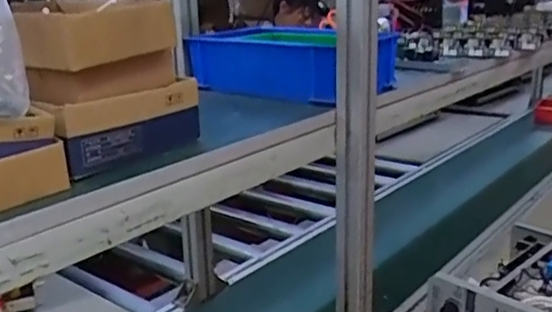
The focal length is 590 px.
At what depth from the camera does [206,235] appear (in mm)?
1081

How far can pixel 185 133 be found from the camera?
25.53 inches

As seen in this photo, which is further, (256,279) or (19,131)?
(256,279)

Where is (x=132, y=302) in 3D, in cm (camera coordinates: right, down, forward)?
(-28.0, 28.5, 114.2)

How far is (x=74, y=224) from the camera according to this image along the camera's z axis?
511 mm

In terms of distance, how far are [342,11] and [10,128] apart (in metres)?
0.444

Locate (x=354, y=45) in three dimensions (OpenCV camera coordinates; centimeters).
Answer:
(10.3, -14.4, 76.7)

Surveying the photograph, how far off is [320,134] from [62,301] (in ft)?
2.125

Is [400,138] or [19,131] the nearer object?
[19,131]

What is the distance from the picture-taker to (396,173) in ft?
6.373

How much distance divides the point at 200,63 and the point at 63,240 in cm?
51.3

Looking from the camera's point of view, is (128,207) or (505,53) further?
(505,53)

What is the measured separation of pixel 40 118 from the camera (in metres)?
0.504

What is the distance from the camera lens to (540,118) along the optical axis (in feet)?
7.591

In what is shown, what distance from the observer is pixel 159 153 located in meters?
0.616

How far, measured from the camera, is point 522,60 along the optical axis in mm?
1437

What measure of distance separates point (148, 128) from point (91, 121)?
0.071 metres

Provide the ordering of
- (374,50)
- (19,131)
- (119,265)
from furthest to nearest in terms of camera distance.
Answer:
(119,265) > (374,50) > (19,131)

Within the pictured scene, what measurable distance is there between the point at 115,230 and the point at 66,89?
14.5 centimetres

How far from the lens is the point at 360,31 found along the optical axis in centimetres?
75.4

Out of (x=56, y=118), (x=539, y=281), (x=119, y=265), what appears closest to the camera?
(x=56, y=118)

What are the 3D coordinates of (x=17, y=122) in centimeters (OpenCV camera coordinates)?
(-21.4, -2.7, 48.3)

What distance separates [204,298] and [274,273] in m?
0.145
